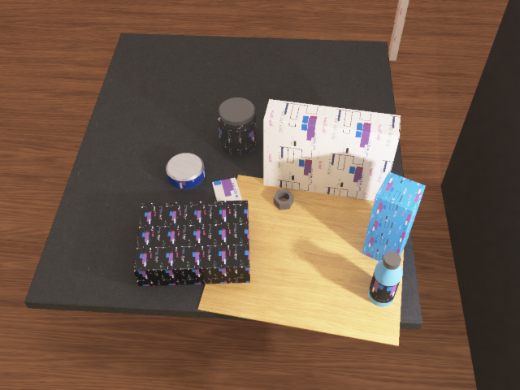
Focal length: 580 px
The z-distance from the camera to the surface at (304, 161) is 120.3 cm.
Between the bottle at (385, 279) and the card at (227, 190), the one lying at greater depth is the card.
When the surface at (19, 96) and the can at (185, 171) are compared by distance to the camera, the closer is the can at (185, 171).
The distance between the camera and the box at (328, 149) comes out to 116.2 cm.
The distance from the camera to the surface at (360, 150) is 114.9 cm.
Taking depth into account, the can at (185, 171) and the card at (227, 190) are 10.1 cm apart.
